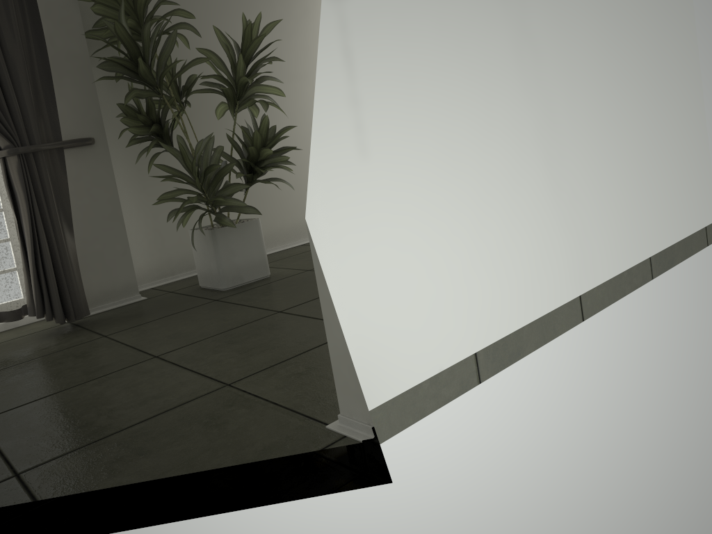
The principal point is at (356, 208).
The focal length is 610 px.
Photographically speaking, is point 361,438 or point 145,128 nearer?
point 361,438

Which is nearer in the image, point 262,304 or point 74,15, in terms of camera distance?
point 262,304

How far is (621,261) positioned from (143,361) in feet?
6.34

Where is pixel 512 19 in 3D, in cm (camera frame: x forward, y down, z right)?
(205, -63, 52)

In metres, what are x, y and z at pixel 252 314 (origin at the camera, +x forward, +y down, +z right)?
(2.82, 0.49, -0.48)

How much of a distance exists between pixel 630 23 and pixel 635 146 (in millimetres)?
517

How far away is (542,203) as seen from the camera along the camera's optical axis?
2.13m

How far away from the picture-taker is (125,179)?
3.89m

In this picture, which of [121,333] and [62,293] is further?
[62,293]

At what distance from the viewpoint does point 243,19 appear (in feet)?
12.2

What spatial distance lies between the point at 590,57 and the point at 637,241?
798 millimetres

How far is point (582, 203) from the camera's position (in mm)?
2298

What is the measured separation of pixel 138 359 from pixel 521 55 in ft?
6.01

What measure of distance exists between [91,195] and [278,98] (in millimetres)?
1672

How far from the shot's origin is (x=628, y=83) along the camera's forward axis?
256cm

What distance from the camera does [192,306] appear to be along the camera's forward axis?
10.5ft

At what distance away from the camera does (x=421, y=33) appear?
176 cm

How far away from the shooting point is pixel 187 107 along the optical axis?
4178 millimetres

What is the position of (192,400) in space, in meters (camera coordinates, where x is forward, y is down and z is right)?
(1.88, 0.59, -0.50)

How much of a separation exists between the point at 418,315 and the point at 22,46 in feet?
8.24

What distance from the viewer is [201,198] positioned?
133 inches

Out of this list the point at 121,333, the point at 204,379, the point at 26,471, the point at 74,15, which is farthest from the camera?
the point at 74,15

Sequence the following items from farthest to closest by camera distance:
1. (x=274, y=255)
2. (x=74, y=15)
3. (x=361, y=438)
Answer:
(x=274, y=255)
(x=74, y=15)
(x=361, y=438)
